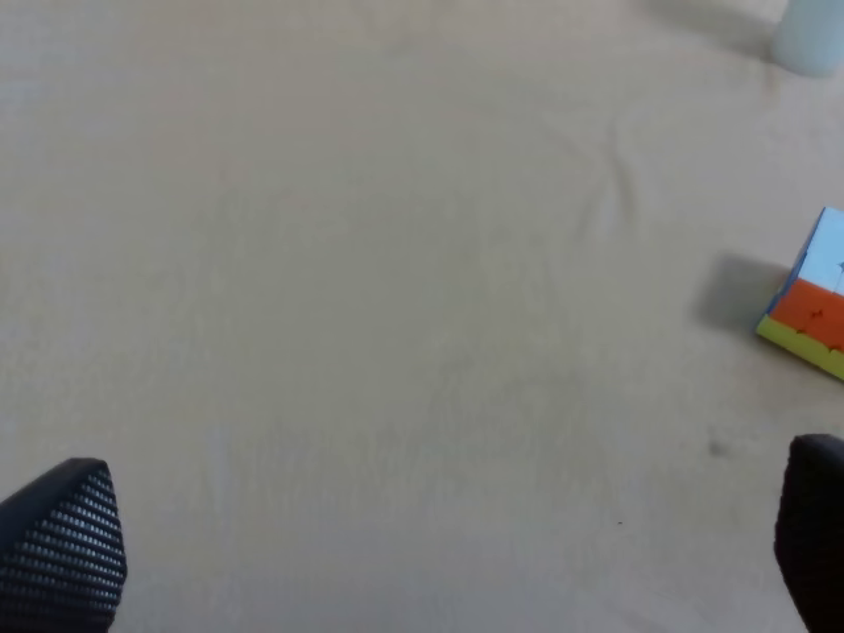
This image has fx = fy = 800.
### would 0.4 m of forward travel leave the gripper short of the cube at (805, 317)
No

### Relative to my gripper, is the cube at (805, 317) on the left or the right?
Right

